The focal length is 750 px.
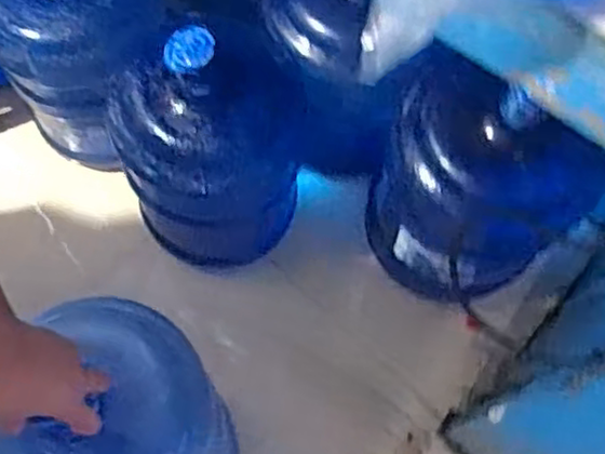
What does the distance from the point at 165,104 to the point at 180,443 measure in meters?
0.40

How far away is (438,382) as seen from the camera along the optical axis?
122.0 cm

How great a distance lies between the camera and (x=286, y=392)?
1.26 meters

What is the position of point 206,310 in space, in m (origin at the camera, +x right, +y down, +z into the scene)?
(-0.167, 0.143, 1.314)

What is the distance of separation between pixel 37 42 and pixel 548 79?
2.345 feet

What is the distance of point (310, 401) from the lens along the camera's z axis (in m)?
1.25

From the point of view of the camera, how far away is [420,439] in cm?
119.3

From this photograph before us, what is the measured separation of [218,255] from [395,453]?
0.40 m

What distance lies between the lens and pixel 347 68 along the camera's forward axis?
98.0 cm

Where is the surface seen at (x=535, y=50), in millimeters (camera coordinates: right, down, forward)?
(140, -108, 466)

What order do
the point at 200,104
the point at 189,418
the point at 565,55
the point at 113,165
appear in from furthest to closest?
1. the point at 113,165
2. the point at 200,104
3. the point at 189,418
4. the point at 565,55

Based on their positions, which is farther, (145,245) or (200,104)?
(145,245)

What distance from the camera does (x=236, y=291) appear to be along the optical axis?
1.31 meters

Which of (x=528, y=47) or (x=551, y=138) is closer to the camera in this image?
(x=528, y=47)

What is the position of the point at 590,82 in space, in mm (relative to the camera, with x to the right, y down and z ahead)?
(168, -86, 460)

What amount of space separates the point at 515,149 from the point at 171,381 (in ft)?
1.55

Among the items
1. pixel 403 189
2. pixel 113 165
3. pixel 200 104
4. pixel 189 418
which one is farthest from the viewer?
pixel 113 165

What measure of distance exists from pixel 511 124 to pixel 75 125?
64.5 centimetres

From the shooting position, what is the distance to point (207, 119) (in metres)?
0.93

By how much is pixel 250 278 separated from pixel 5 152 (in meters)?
0.50

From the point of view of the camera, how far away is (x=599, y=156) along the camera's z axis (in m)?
0.86

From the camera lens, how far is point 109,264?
1336 mm

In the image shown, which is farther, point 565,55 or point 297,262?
point 297,262
